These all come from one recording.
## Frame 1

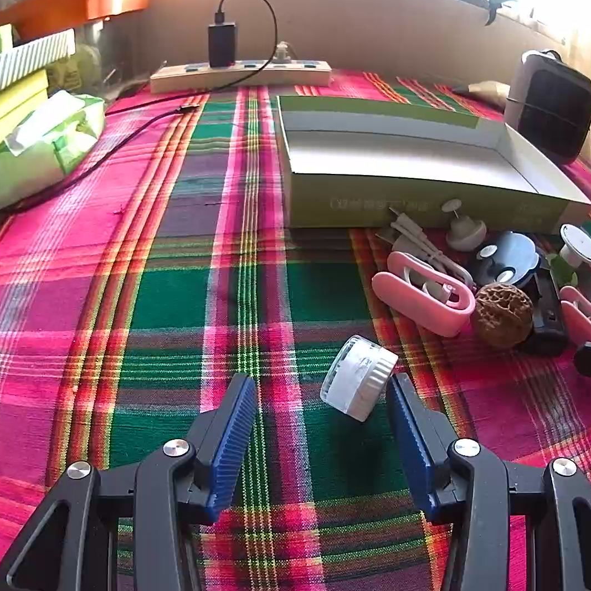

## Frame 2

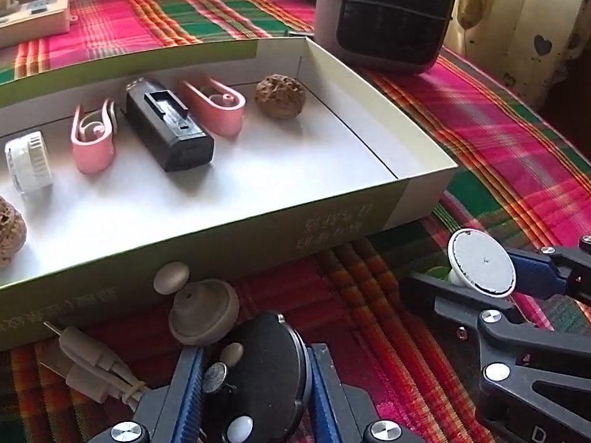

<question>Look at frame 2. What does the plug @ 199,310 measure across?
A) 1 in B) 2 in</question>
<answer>A) 1 in</answer>
